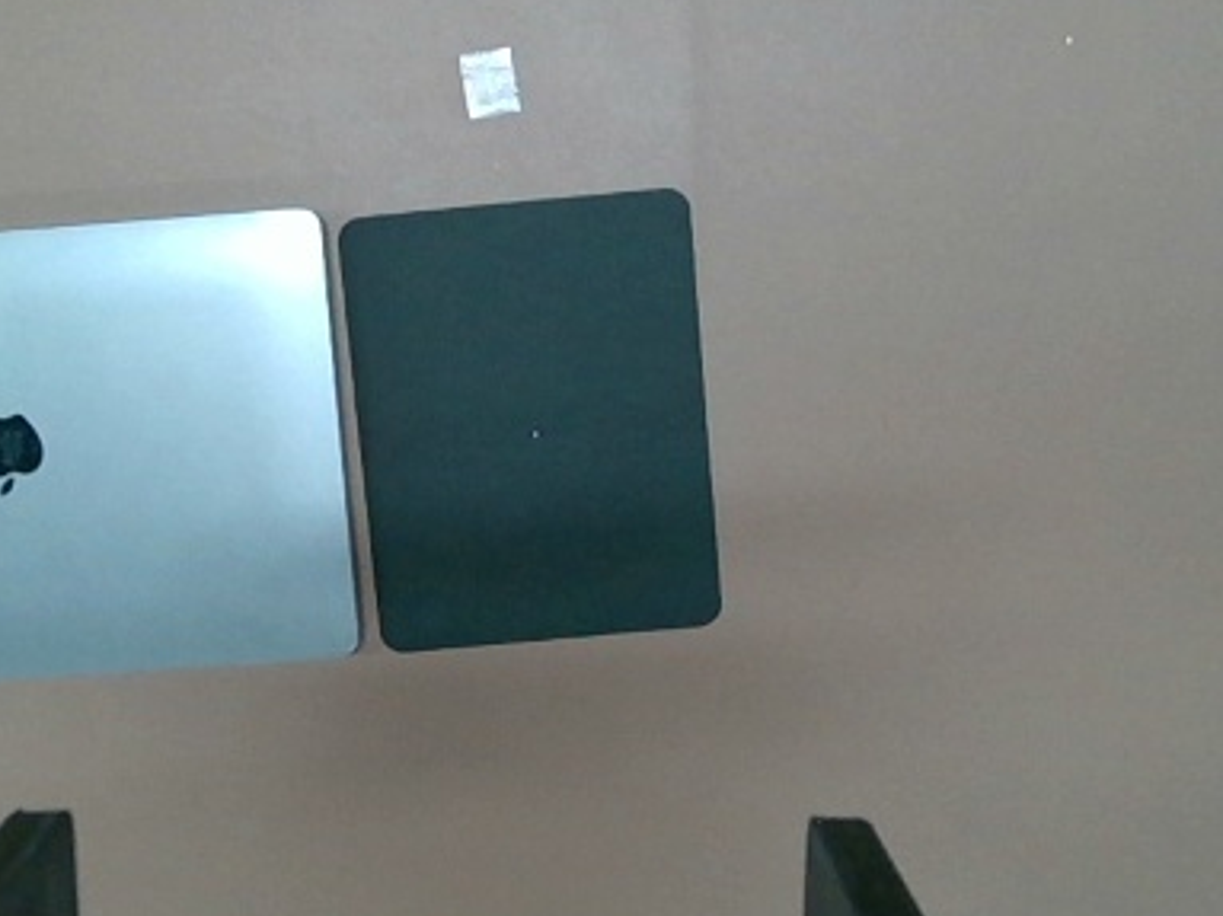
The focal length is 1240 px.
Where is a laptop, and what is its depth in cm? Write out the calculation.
Location: (4, 451)
Opposite edges: (0, 234), (33, 674)
Apparent size = √((33 − 0)² + (674 − 234)²) = 441 px
True size ≈ 20.8 cm
Depth = focal length × true size ÷ apparent size = 1240 × 20.8 ÷ 441 = 58.5 cm
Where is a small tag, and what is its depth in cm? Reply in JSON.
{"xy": [486, 68], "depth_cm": 56.0}
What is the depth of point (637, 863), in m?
0.601
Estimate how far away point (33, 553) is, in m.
0.578
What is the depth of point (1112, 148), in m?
0.563
